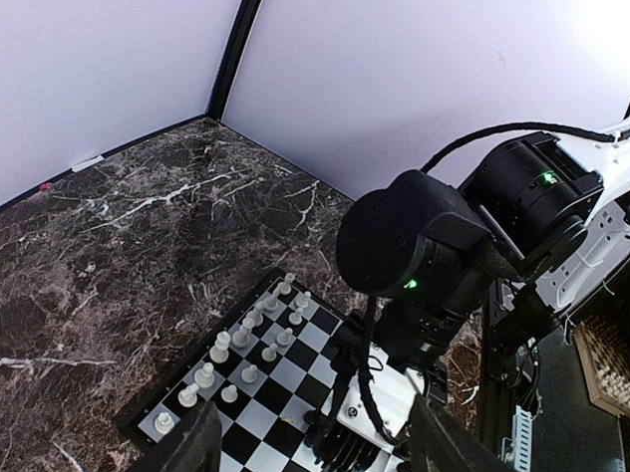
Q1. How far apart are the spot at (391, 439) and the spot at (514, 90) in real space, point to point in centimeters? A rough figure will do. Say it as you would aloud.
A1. Sixty-two centimetres.

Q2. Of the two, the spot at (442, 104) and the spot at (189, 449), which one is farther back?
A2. The spot at (442, 104).

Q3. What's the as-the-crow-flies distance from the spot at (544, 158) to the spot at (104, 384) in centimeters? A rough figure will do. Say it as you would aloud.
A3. Forty-one centimetres.

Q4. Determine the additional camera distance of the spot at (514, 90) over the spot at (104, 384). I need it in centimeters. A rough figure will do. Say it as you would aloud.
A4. Twenty-six centimetres.

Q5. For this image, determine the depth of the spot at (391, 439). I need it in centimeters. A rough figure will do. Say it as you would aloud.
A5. Seventeen centimetres.

